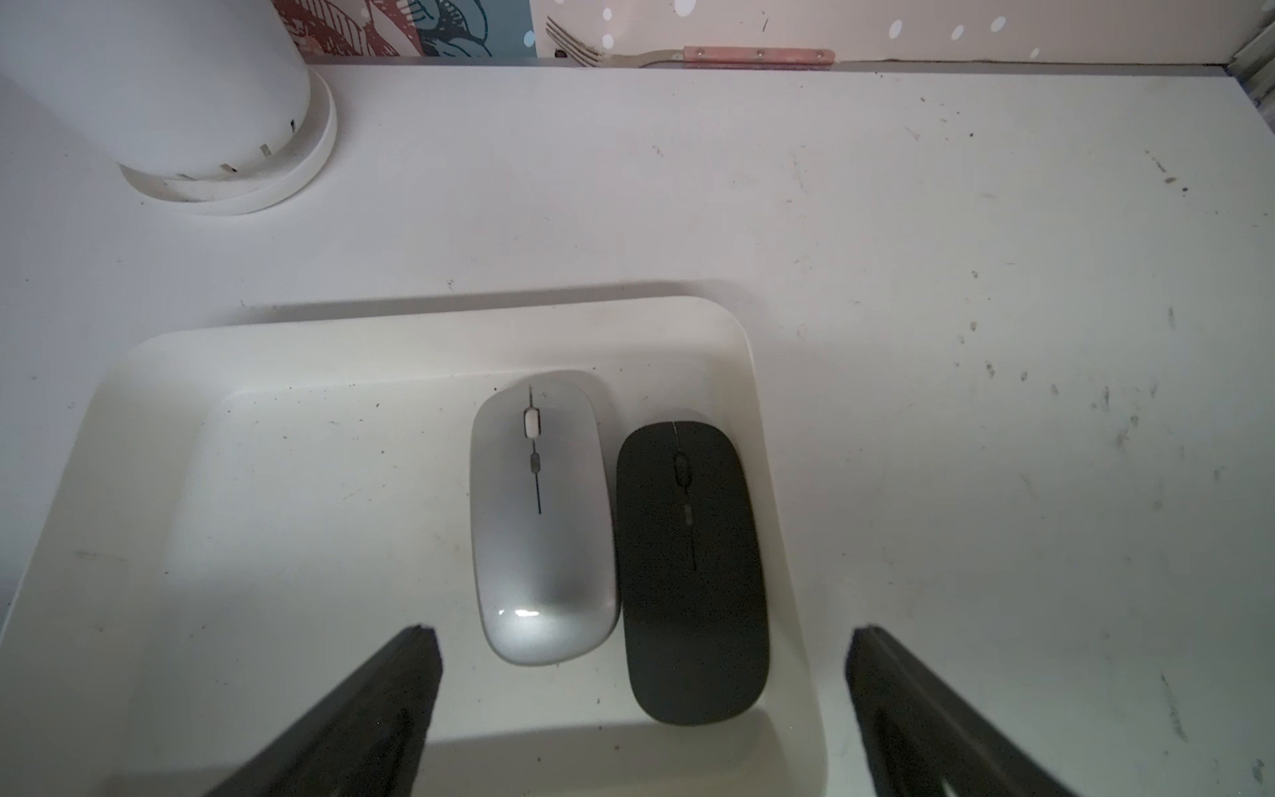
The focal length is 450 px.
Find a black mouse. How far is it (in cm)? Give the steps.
Position in the image: (688, 573)
Endpoints: (619, 580), (761, 565)
Size in pixels = sqrt((761 - 619)^2 + (580 - 565)^2) = 143 px
Real size: about 5.7 cm
Depth = focal length * real size / size in pixels = 450 * 5.7 / 143 = 17.9 cm
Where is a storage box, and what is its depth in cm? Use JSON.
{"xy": [428, 326], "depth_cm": 20.3}
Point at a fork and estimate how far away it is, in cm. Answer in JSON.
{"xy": [688, 56], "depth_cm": 34.6}
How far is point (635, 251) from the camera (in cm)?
26.2
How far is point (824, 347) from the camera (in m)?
0.24
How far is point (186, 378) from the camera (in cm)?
20.9
